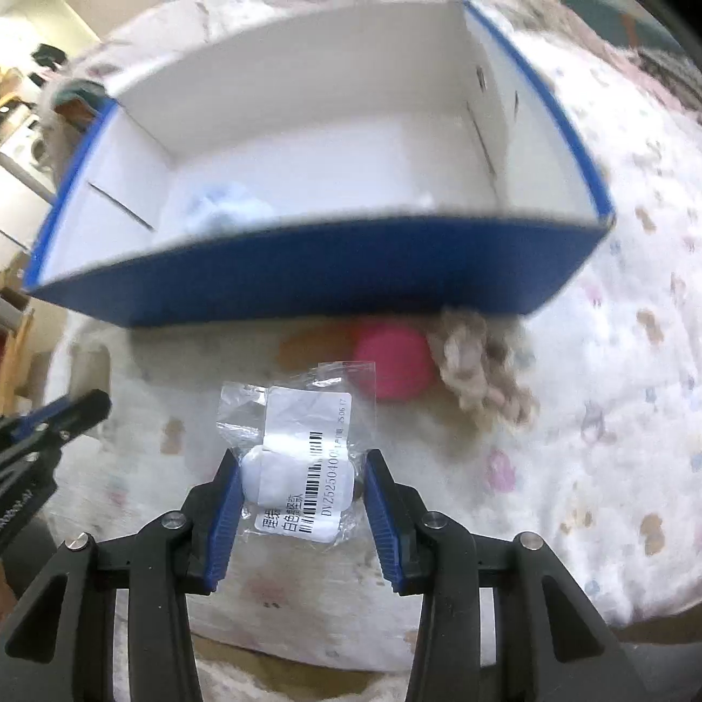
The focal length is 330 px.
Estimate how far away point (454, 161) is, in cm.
18.9
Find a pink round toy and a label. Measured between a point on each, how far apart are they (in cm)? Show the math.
Pink round toy: pixel (398, 349), depth: about 16.2 cm
Label: pixel (308, 473), depth: about 10.4 cm
Difference in the image plane: about 6.4 cm
Depth difference = 16.2 - 10.4 = 5.8 cm
Straight-line distance = sqrt(difference in the image plane^2 + depth difference^2) = sqrt(6.4^2 + 5.8^2) = 8.6 cm
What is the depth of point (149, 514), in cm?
20.0
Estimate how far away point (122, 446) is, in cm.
22.9
